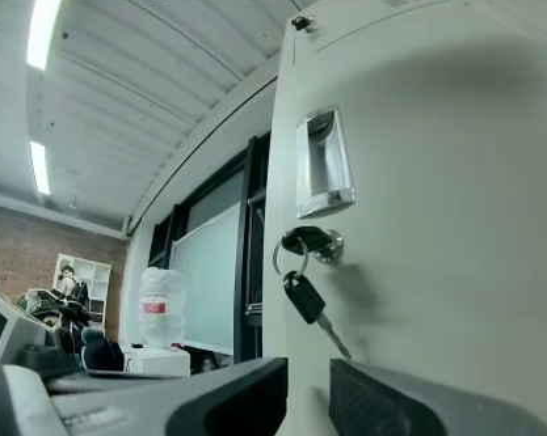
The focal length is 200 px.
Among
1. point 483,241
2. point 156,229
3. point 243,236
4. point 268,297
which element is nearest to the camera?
point 483,241

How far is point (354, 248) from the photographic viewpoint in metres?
0.120

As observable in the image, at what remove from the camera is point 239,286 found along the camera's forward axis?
1237 mm

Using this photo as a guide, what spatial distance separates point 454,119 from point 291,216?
14.7cm

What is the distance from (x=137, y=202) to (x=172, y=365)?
337.1cm

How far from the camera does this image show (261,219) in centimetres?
147.9

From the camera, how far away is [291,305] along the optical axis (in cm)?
12.7

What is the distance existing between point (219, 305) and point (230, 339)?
0.997 ft

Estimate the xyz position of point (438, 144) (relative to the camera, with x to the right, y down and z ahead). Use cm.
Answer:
(10.3, -5.4, 10.2)

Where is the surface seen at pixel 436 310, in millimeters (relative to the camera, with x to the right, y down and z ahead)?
(91, 49, 80)

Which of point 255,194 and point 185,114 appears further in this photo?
point 185,114

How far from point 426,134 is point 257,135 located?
193.0 cm

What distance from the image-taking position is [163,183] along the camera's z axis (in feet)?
8.543

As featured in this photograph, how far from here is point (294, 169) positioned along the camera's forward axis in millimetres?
179

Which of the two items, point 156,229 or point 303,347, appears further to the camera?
point 156,229

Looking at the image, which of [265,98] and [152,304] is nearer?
[152,304]

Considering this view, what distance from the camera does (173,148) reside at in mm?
2404

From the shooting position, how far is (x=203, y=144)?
2.001m

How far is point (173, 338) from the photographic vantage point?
979 millimetres

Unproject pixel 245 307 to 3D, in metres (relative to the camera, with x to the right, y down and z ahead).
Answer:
(-0.188, 0.555, 1.178)

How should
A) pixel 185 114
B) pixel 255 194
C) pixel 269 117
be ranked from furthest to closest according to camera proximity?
pixel 185 114, pixel 269 117, pixel 255 194

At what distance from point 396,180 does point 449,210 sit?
0.041 m

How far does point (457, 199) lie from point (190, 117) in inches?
94.99
